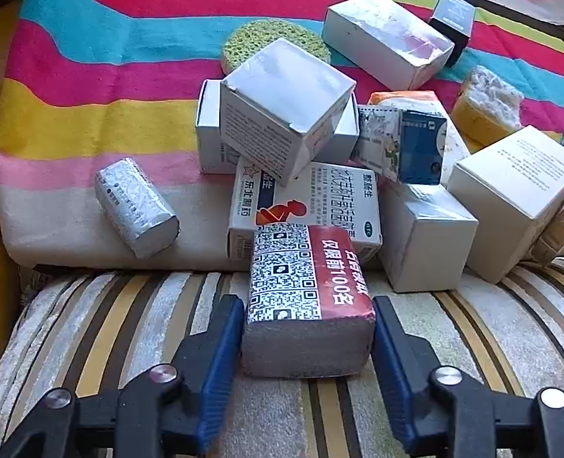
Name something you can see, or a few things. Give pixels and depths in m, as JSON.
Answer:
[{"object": "striped cushion", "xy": [280, 452], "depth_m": 0.093}]

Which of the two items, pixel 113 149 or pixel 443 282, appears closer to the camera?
pixel 443 282

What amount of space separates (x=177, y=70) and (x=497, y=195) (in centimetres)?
22.3

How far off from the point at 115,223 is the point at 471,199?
0.177 m

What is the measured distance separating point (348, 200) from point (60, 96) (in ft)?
0.684

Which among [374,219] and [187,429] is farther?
[374,219]

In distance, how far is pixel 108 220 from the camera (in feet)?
0.615

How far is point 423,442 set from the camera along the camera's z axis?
6.4 cm

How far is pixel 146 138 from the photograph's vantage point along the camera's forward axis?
21.3 cm

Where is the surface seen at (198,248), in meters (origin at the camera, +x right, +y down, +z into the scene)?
(-0.043, 0.011, 0.188)

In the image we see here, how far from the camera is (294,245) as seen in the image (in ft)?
0.436

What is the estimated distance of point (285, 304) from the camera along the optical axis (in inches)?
4.25

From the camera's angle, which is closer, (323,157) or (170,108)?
(323,157)

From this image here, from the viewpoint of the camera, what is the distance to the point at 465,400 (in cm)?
6.6

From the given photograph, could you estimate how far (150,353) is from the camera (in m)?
0.124

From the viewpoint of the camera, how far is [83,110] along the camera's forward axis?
8.46 inches

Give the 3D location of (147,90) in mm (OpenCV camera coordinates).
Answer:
(-95, -95, 230)
